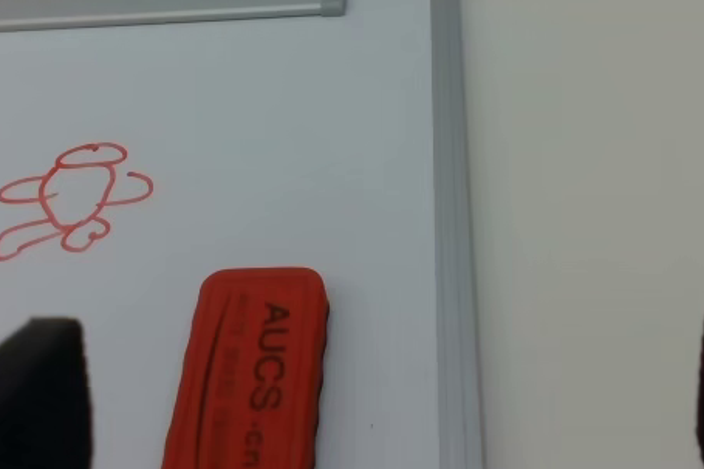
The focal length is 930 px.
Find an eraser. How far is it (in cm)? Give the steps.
Position in the image: (245, 420)
Edge pixels: (183, 372), (320, 385)
Span in pixels = √((320 - 183)² + (385 - 372)²) = 138 px
Physical span ≈ 5.9 cm
Depth = focal length · physical span / span in pixels = 930 · 5.9 / 138 = 39.8 cm
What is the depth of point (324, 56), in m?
0.565
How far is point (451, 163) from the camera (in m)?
0.494
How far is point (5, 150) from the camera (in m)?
0.536
